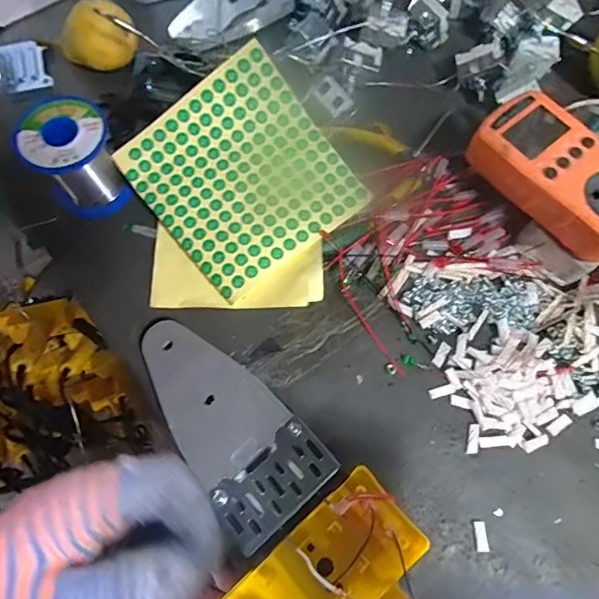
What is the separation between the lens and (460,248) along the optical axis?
356 millimetres

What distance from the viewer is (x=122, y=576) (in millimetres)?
175

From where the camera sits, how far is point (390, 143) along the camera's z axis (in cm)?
37.7

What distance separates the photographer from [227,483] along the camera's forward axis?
280 millimetres

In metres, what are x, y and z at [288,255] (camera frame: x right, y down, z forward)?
(-0.008, -0.033, 0.336)

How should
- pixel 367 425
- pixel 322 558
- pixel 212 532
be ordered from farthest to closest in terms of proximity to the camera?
pixel 367 425 → pixel 322 558 → pixel 212 532

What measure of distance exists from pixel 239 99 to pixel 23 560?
0.317 meters

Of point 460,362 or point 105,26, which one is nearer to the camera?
point 460,362

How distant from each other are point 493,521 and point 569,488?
2.31 inches

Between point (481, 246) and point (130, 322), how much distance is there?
0.280m

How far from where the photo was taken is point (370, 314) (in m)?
0.339

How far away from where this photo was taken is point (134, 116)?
16.39 inches

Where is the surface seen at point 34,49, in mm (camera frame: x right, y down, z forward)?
(-247, -232, 415)

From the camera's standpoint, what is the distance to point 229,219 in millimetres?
342

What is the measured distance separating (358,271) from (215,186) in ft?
0.427

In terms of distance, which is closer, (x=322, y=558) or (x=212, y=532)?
(x=212, y=532)

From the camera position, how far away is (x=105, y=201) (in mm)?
368

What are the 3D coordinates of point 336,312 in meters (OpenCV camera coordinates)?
(0.028, 0.010, 0.340)

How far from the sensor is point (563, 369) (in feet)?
1.069

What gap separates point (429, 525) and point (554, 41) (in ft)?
1.379

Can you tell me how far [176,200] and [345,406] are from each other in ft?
0.661

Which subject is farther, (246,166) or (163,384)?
(246,166)

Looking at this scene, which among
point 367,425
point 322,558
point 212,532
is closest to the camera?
point 212,532
